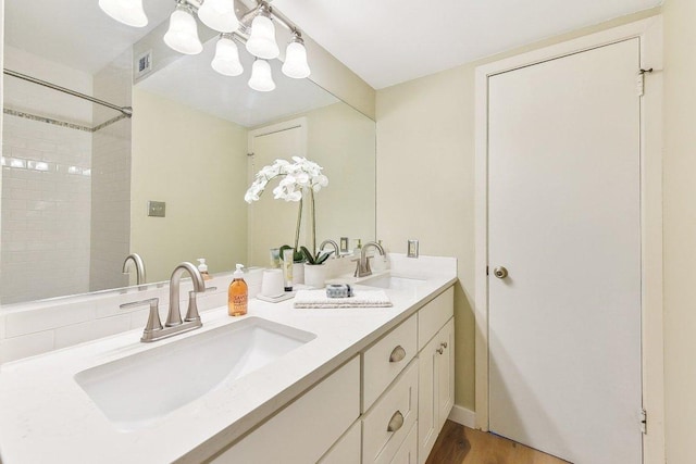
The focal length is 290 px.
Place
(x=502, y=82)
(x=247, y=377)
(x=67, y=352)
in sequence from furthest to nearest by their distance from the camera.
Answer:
(x=502, y=82), (x=67, y=352), (x=247, y=377)

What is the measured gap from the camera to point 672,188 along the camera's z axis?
114cm

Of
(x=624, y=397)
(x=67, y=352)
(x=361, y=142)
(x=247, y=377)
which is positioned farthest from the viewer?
(x=361, y=142)

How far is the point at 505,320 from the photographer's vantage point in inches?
61.8

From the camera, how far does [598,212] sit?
135cm

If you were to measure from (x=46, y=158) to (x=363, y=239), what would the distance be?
5.10ft

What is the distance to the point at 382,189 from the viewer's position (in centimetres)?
201

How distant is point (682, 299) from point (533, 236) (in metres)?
0.55

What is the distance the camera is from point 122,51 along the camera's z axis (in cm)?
90

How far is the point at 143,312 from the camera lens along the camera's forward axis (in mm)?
914

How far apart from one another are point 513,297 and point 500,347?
0.93ft

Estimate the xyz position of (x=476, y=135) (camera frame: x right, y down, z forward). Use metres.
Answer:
(0.72, -0.54, 1.63)

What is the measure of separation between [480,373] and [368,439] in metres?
1.04

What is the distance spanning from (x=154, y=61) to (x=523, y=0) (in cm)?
146

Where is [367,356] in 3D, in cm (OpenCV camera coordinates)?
(6, 37, 87)

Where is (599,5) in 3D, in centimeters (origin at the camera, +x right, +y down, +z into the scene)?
(108, -97, 126)

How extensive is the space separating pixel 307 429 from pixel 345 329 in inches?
11.5

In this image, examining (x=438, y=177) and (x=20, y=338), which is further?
(x=438, y=177)

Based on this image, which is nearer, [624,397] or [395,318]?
[395,318]

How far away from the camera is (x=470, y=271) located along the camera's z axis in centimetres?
168

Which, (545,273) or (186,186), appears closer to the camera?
(186,186)

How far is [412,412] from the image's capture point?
116 cm

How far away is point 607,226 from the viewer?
1.33 meters
